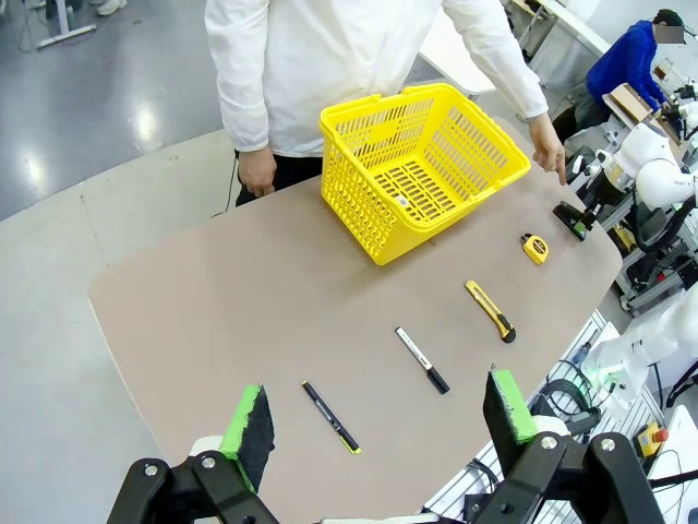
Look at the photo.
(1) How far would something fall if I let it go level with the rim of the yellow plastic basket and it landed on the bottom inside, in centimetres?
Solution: 18.2 centimetres
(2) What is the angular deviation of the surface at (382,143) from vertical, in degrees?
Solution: 5°
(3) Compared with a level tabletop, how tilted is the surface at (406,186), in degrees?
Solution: 1°
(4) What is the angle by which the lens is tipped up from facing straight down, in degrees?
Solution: 34°
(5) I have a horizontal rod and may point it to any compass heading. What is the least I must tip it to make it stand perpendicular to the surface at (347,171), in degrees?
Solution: 13°
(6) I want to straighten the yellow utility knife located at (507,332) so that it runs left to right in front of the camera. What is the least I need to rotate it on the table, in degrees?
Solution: 56°
